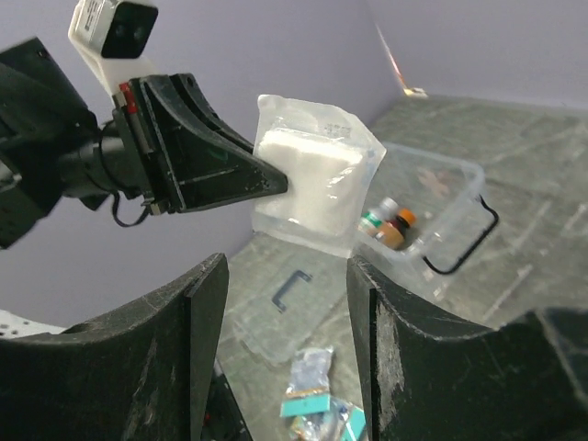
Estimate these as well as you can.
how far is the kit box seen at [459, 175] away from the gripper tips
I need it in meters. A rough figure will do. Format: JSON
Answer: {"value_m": 0.41}
